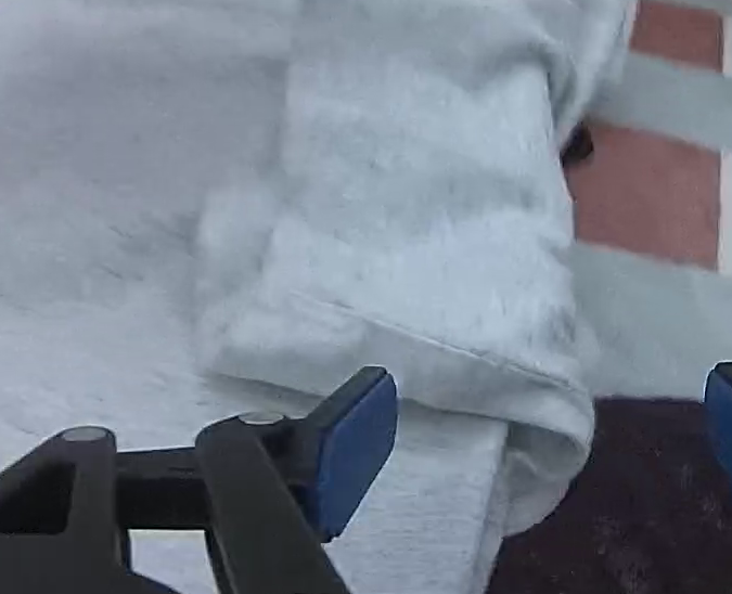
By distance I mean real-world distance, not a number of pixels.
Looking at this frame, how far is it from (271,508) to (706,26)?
13.67 inches

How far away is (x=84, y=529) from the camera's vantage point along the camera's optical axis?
7.4cm

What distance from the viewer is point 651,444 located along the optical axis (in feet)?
0.626

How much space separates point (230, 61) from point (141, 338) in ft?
0.450

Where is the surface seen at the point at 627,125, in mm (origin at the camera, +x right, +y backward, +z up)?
(97, -284, 64)

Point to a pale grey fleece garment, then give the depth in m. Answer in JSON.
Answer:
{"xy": [18, 208], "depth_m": 0.246}

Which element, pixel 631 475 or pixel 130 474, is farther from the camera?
pixel 631 475

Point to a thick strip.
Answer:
[409, 208]

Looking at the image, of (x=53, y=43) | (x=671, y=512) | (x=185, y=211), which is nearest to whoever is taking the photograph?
(x=671, y=512)

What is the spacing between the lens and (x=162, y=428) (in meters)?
0.191

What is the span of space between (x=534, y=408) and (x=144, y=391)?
0.096 metres

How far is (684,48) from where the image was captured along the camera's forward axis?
0.325 metres

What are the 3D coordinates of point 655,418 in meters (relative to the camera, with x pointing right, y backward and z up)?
(0.073, -0.196, -0.033)

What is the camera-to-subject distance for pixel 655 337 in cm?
21.5

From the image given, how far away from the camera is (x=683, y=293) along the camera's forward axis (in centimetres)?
22.6

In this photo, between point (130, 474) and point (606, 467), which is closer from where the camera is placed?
point (130, 474)

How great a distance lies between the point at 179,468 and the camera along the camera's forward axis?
8.8 cm

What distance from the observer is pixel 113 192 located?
0.831 feet

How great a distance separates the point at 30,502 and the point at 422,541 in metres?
0.101
